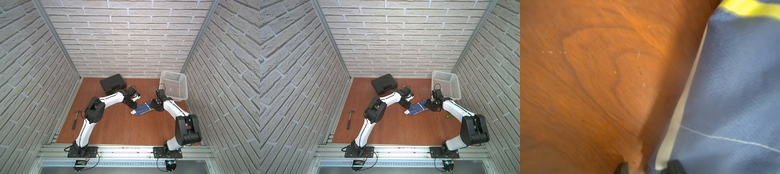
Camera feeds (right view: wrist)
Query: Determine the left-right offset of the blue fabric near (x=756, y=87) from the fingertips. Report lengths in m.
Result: 0.063 right
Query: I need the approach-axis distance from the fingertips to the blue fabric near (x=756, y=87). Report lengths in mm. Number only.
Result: 12
